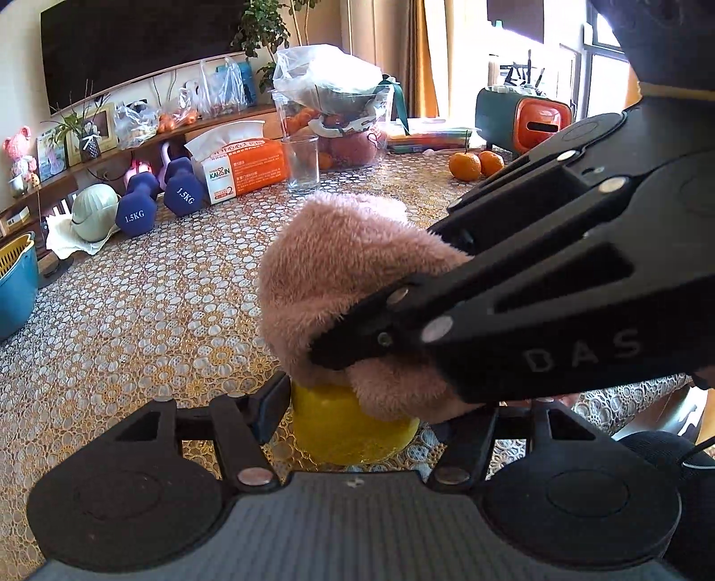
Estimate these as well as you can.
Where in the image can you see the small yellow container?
column 349, row 433
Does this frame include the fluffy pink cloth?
Yes
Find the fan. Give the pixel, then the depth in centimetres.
No fan in this image
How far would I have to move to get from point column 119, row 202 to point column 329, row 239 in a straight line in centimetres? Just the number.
42.5
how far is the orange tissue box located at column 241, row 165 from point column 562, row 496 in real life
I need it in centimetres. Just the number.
49.9
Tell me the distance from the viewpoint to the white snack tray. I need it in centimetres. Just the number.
Not in the image
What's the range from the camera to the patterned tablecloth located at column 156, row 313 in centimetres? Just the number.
26.7
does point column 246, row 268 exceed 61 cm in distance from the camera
No
